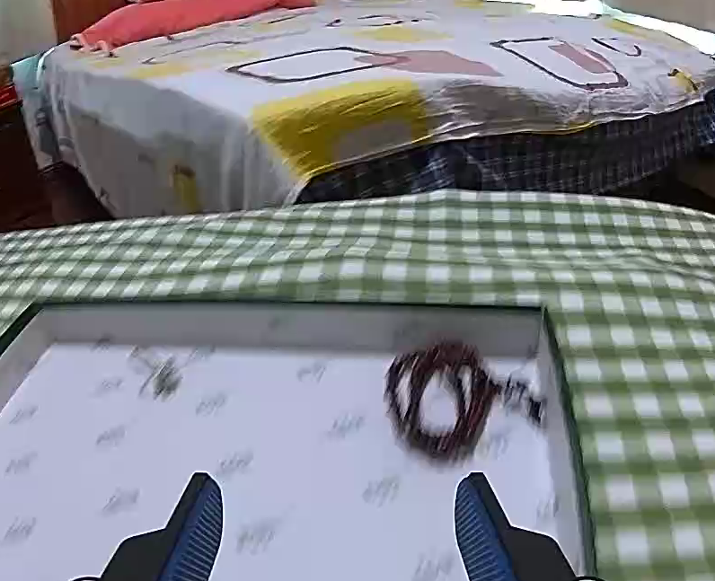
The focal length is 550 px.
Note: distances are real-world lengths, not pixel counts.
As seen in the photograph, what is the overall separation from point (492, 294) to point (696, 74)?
3.760 ft

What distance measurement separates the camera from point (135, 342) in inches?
13.37

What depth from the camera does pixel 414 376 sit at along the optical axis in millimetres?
286

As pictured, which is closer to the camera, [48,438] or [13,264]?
[48,438]

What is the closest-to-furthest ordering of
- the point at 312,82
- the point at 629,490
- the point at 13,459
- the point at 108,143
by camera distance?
the point at 629,490 → the point at 13,459 → the point at 312,82 → the point at 108,143

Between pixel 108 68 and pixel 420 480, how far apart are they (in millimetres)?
1305

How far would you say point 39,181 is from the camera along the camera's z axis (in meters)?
1.951

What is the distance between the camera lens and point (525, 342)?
29.9 centimetres

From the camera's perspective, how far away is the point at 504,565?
0.267 feet

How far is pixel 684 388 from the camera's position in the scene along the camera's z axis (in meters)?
0.277

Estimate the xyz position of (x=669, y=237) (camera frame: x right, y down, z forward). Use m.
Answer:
(0.287, -0.055, 0.453)

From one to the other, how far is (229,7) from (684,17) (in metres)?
1.607

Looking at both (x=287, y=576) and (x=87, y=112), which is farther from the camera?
(x=87, y=112)

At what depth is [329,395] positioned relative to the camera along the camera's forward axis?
292mm

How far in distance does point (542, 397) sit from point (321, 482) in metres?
0.120

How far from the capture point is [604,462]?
0.242 m

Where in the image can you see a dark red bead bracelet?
[436, 403]

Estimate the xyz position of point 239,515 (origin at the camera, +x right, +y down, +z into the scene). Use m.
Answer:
(-0.053, 0.101, 0.231)
